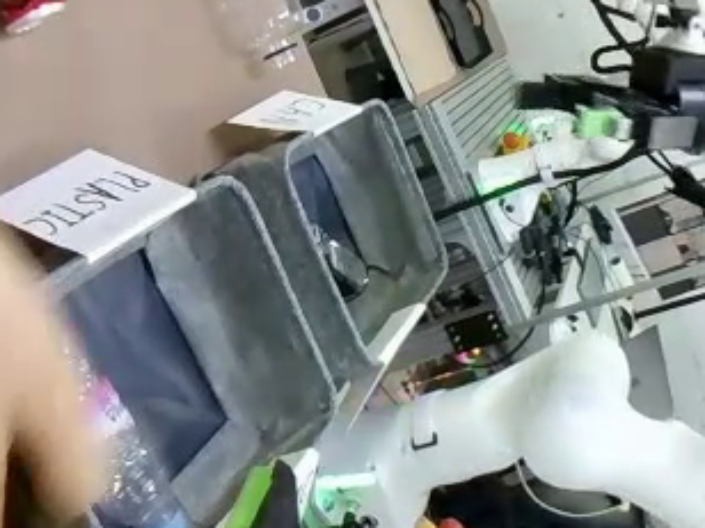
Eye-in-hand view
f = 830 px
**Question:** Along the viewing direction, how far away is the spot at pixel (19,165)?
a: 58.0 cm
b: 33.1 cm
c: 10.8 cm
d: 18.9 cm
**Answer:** a

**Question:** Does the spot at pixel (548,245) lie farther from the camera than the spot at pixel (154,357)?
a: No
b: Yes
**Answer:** b

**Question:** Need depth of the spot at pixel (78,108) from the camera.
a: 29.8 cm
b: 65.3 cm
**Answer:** b

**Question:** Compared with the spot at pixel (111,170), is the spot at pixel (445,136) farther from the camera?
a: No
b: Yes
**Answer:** b

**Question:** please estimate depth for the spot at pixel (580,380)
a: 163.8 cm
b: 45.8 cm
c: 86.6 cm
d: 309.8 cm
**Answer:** c

